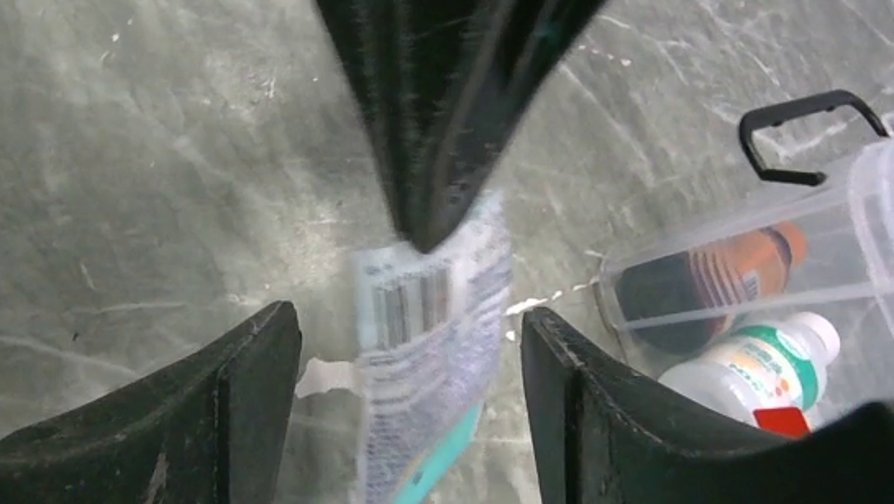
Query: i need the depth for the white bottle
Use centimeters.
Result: Seen from the camera, the white bottle lies at a depth of 26.1 cm.
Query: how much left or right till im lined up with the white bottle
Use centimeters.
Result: The side offset from the fingertips to the white bottle works out to 14.0 cm to the right.
